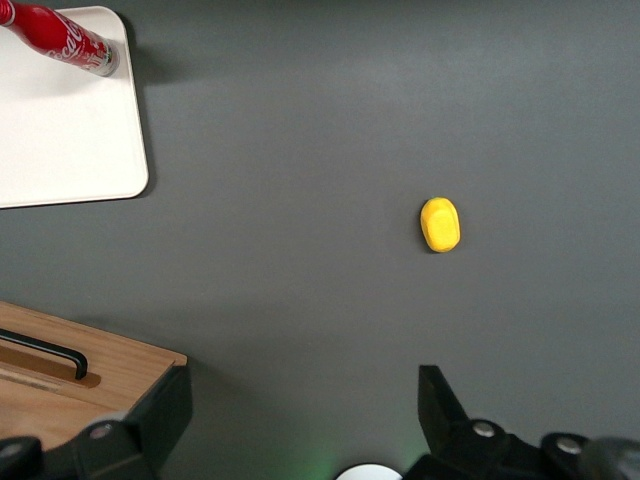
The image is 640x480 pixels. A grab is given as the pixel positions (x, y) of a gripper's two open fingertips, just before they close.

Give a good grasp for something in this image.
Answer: [[414, 230], [460, 216]]

